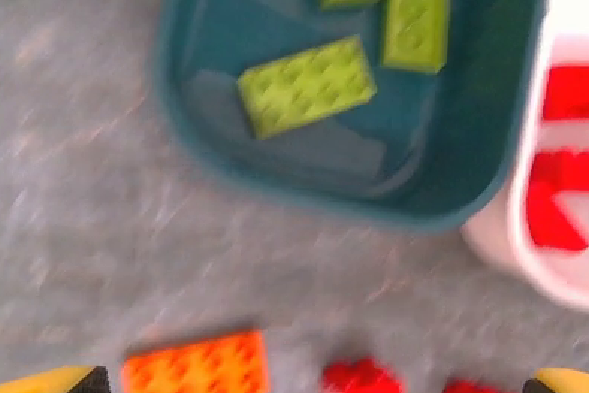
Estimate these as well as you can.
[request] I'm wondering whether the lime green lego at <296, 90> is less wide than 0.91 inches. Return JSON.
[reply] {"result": false}
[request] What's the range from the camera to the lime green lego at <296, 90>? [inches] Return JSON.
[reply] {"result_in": 11.3}
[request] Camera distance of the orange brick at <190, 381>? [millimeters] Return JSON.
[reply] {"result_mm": 271}
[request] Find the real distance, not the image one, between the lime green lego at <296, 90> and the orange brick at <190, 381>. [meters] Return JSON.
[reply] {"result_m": 0.147}
